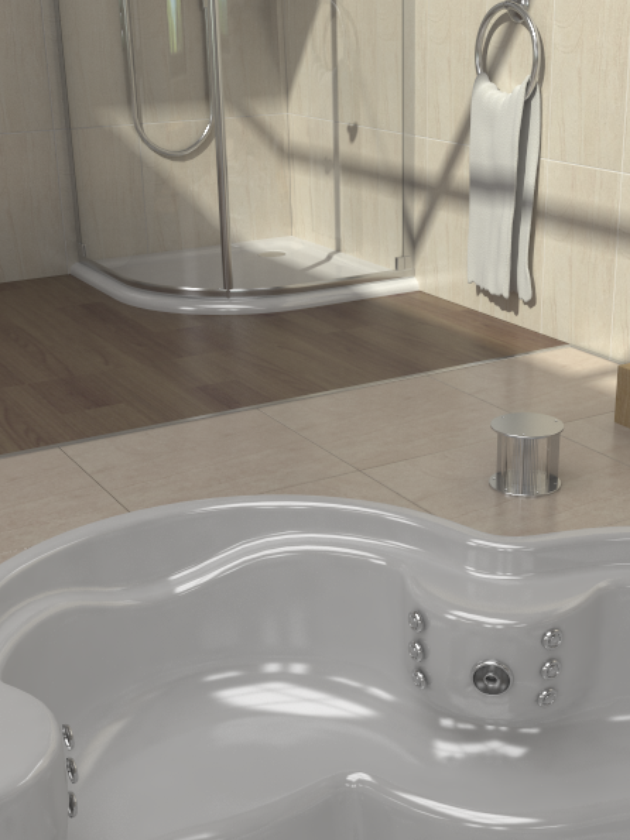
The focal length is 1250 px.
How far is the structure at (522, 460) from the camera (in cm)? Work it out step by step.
Endpoints: (527, 412), (527, 497)
Actual size ≈ 17.6 cm
Size in pixels = 497 − 412 = 85 px
Depth = focal length × actual size / size in pixels = 1250 × 17.6 / 85 = 258.8 cm
